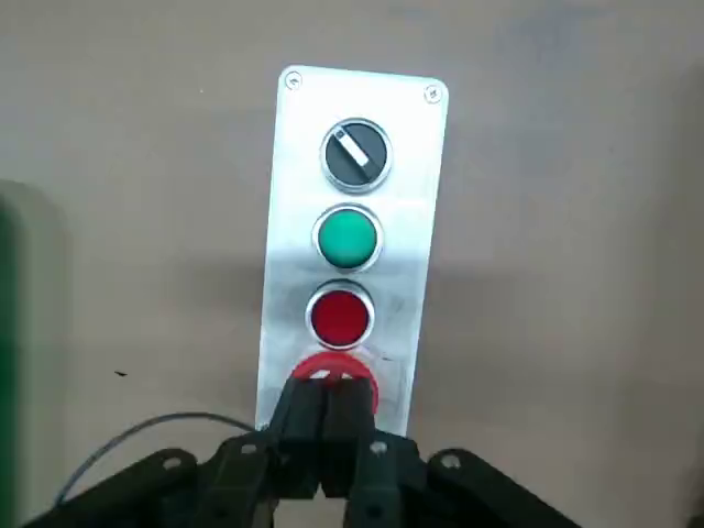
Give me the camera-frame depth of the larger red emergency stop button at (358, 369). The depth of the larger red emergency stop button at (358, 369) is 0.174 m.
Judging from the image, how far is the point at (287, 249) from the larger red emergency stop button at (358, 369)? The larger red emergency stop button at (358, 369) lies at a distance from the point at (287, 249) of about 0.058 m.
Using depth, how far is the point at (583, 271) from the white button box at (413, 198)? The estimated distance from the white button box at (413, 198) to the point at (583, 271) is 0.133 m.
